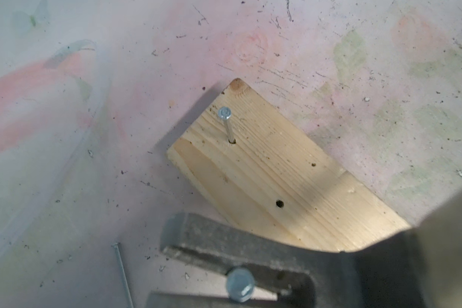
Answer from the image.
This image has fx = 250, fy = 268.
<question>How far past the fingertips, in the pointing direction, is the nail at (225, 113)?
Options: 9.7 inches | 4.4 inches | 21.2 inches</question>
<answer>4.4 inches</answer>
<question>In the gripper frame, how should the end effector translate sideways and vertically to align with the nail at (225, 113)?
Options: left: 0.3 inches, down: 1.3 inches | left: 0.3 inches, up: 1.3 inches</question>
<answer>left: 0.3 inches, up: 1.3 inches</answer>
